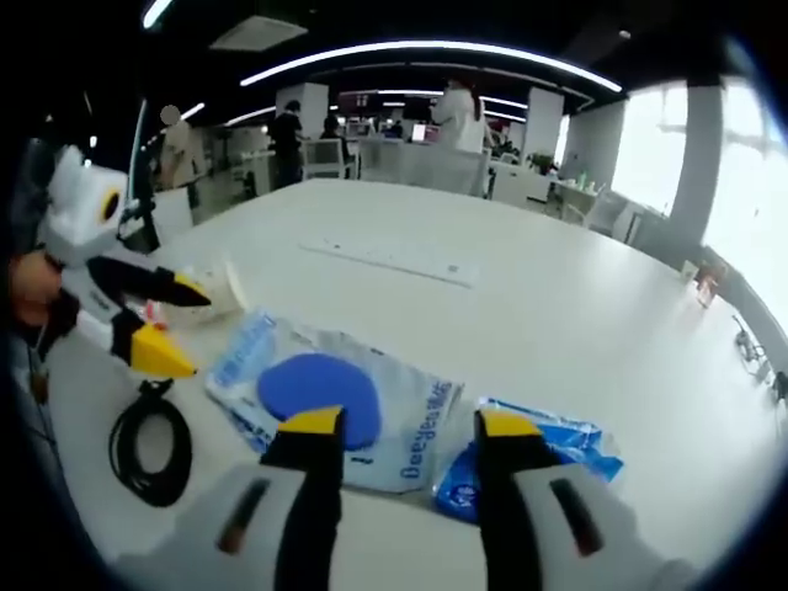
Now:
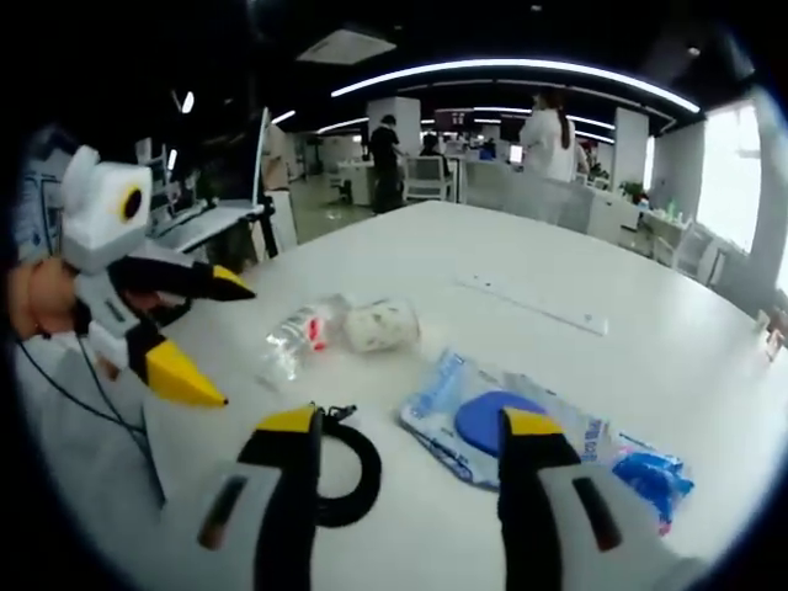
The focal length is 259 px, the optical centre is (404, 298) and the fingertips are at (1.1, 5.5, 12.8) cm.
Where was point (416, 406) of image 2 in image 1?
[220, 374]
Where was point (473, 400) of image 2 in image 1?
[278, 365]
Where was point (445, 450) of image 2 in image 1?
[244, 422]
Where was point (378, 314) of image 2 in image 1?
[197, 280]
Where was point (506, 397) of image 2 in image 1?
[320, 359]
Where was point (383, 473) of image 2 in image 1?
[193, 449]
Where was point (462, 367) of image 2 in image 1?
[272, 329]
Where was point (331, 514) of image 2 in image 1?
[152, 490]
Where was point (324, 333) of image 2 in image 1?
[160, 308]
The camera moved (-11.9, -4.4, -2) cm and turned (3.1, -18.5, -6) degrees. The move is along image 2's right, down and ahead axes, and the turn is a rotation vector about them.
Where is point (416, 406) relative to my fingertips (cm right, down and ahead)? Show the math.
Same point in image 1: (220, 374)
Lens distortion: too large to triangulate
Depth by eye ≈ 24.3 cm
Right of the camera ≈ 1.2 cm
Down from the camera ≈ 10.8 cm
Offset = (right, down, depth) - fingertips = (1.2, 10.8, 24.3) - (1.1, 5.5, 12.8) = (0.1, 5.3, 11.5) cm
Between the fingers? no
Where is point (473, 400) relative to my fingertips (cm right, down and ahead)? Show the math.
Same point in image 1: (278, 365)
Lens distortion: too large to triangulate
Depth by eye ≈ 24.7 cm
Right of the camera ≈ 7.1 cm
Down from the camera ≈ 10.6 cm
Offset = (right, down, depth) - fingertips = (7.1, 10.6, 24.7) - (1.1, 5.5, 12.8) = (6.0, 5.1, 11.9) cm
Between the fingers? no
